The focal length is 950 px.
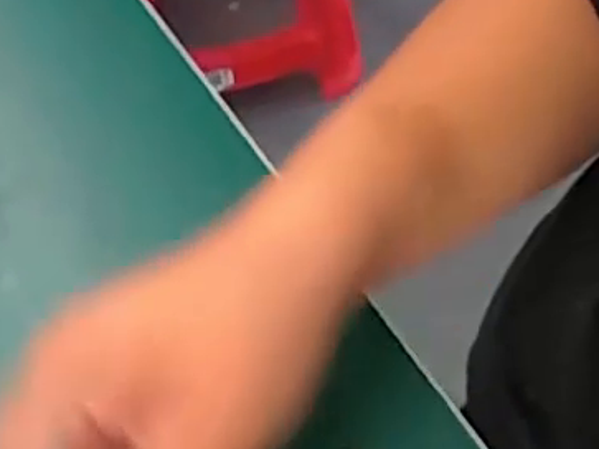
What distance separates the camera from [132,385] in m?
0.294

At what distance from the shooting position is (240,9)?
61.51 inches

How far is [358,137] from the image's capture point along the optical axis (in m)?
0.338

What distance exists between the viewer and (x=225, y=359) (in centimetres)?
30.3

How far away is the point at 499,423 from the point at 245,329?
19.5 centimetres

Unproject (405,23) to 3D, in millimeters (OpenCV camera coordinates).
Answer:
(191, -363, 1699)

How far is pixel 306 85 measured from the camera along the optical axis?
1.369m

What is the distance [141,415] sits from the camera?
0.293 metres

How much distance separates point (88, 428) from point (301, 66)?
1108 mm

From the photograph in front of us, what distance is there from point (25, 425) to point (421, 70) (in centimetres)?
18.6

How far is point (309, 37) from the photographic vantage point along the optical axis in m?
1.349

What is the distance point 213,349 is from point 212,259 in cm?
2.9

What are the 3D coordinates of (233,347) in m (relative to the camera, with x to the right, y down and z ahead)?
(-0.020, 0.038, 0.304)

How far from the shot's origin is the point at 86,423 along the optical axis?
0.957 ft

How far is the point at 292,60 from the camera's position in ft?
4.436

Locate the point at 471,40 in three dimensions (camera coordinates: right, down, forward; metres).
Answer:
(0.068, -0.074, 0.372)
